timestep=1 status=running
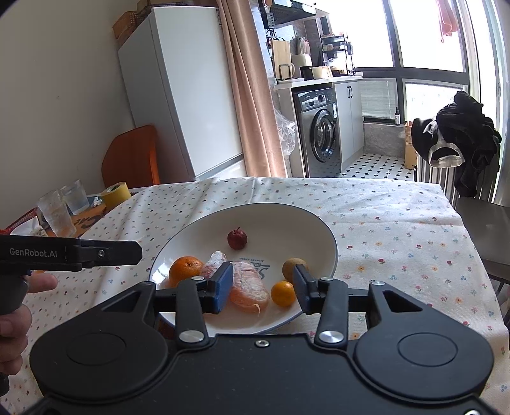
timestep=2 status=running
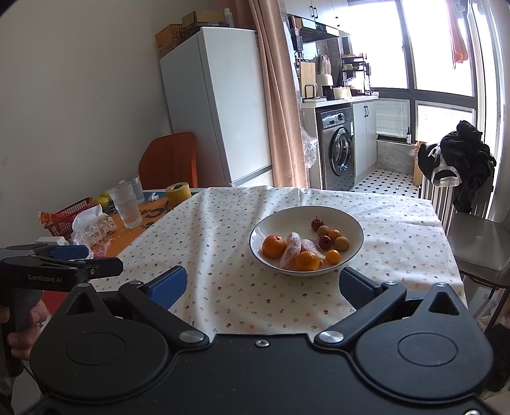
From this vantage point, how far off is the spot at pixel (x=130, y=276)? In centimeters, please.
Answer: 43.9 cm
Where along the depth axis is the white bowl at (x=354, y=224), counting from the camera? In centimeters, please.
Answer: 43.3 cm
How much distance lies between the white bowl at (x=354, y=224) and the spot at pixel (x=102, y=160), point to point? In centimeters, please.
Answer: 143.0 cm
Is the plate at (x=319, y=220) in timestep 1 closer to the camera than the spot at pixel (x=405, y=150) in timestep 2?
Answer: yes
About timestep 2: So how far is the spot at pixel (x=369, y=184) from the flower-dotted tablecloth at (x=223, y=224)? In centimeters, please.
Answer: 222.1 cm
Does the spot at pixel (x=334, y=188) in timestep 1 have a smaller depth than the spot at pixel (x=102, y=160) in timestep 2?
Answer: yes
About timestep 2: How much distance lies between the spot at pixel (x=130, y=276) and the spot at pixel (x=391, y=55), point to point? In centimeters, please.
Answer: 314.9 cm
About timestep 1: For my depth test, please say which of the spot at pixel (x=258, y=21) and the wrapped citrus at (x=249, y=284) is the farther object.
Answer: the spot at pixel (x=258, y=21)
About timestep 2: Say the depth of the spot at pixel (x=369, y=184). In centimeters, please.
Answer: 238.3 cm
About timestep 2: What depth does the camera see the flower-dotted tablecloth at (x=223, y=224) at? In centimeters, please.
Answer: 58.5 cm
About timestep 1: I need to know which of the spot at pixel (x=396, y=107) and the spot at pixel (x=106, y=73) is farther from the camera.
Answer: the spot at pixel (x=396, y=107)
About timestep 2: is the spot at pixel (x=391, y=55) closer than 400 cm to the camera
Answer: yes
